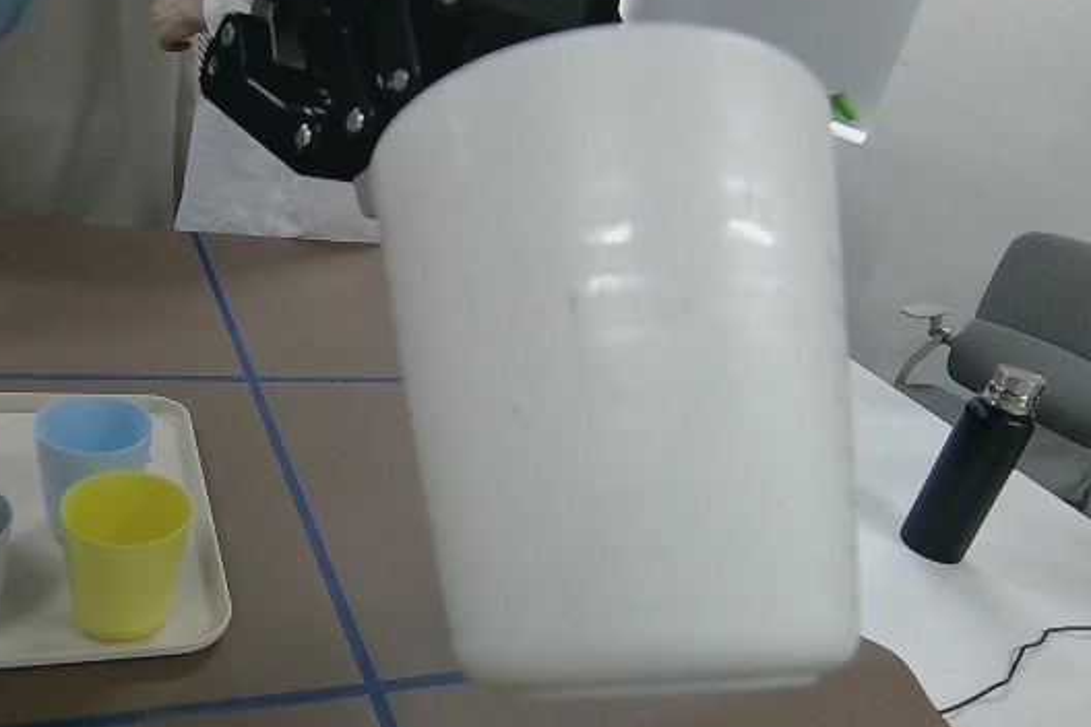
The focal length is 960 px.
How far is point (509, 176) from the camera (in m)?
0.137
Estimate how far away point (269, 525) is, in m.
0.721
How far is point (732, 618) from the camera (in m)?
0.131
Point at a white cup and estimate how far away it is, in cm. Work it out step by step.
Pixel: (606, 205)
Edges: (593, 30), (637, 691)
Apparent size = √((637 − 593)² + (691 − 30)²) = 662 px
Actual size ≈ 9.3 cm
Distance from the camera = focal length × actual size / apparent size = 960 × 9.3 / 662 = 13.5 cm
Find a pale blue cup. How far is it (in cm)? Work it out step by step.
Pixel: (87, 436)
Edges: (39, 470), (149, 453)
Apparent size = √((149 − 39)² + (470 − 453)²) = 111 px
Actual size ≈ 7.0 cm
Distance from the camera = focal length × actual size / apparent size = 960 × 7.0 / 111 = 60.5 cm
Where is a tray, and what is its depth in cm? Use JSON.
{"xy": [38, 633], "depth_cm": 57.9}
